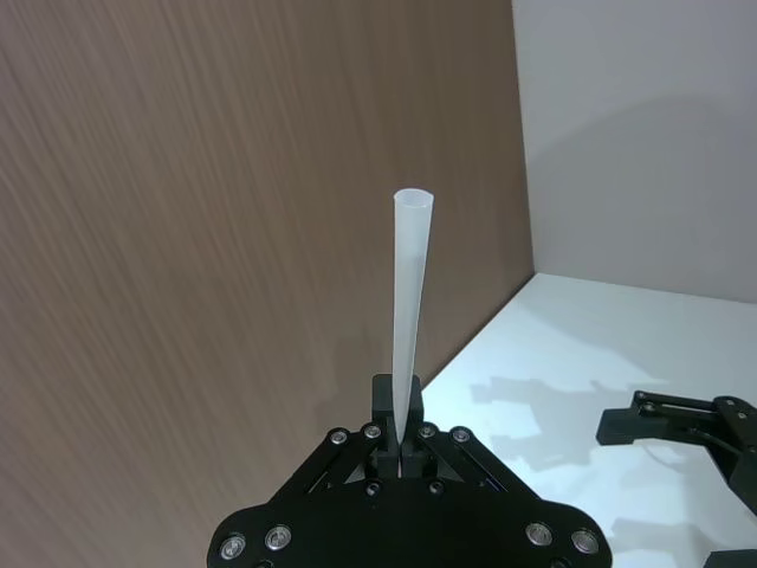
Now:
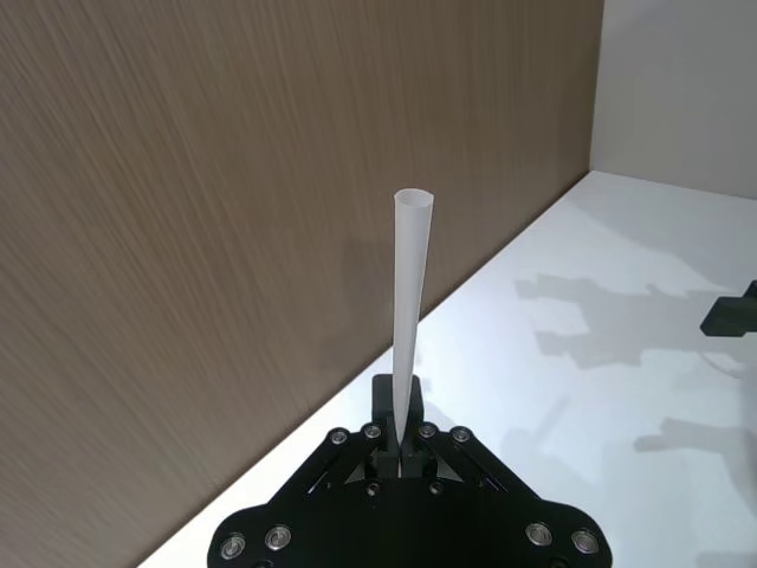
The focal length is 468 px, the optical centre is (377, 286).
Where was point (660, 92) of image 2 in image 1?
[583, 205]
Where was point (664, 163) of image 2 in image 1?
[598, 265]
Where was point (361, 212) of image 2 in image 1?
[311, 333]
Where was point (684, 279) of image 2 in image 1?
[625, 374]
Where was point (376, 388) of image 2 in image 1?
on the gripper
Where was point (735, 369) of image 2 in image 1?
[676, 463]
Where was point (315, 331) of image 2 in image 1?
[270, 451]
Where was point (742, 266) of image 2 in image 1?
[675, 359]
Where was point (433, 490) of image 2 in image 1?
on the gripper
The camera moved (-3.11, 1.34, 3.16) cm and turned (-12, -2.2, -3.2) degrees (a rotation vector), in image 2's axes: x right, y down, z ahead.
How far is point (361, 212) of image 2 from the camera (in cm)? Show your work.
Same point in image 1: (311, 333)
Lens distortion: small
Corrected for the turn = (311, 333) rotated by (12, 2.2, 3.2) degrees = (329, 231)
Shift in x = 329 - 361 = -32 px
Pixels from centre = 329 - 377 = -48 px
Depth = (focal length · move right - pixels from centre · move ahead) / shift = (468 · (-3.11) - (-48) · 3.16) / (-32) = (-1455.48 - (-151.68)) / (-32) = -1303.8 / (-32) = 40.7 cm
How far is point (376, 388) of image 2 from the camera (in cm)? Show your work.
Same point in image 1: it moves with the camera, so can't triangulate
Depth by eye ≈ 16.7 cm
